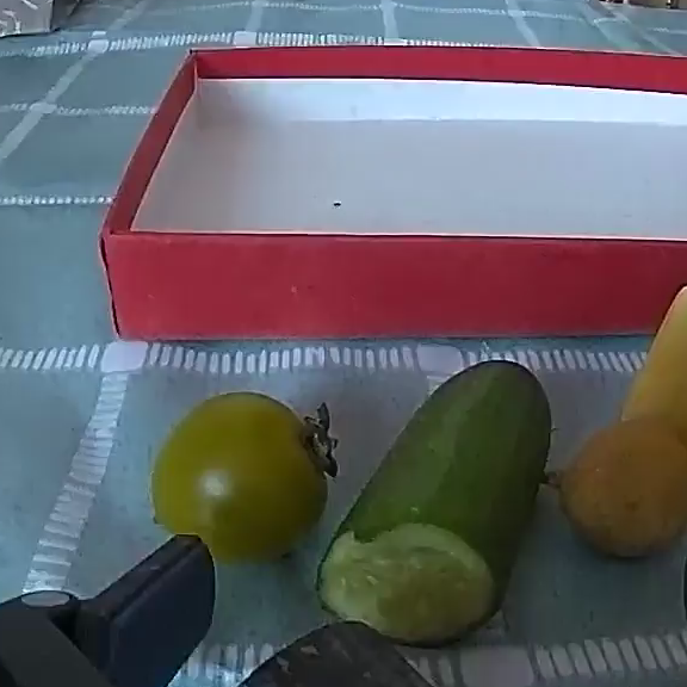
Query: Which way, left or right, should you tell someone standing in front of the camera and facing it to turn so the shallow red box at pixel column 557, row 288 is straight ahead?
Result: Left
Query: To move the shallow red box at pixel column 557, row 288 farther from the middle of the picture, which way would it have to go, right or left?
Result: Right
